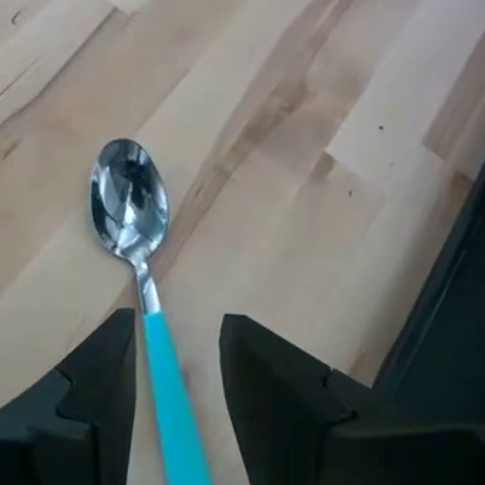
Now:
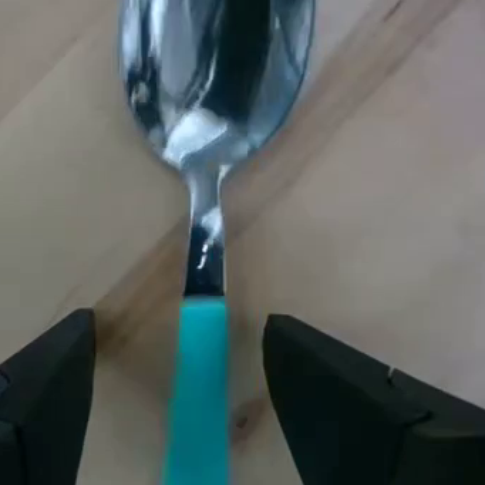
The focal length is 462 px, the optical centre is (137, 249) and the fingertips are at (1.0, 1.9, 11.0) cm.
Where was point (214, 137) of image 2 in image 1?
[136, 239]
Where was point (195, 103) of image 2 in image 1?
[124, 224]
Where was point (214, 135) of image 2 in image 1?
[135, 239]
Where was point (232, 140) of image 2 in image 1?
[145, 240]
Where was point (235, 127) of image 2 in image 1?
[144, 235]
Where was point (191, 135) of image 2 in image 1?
[126, 239]
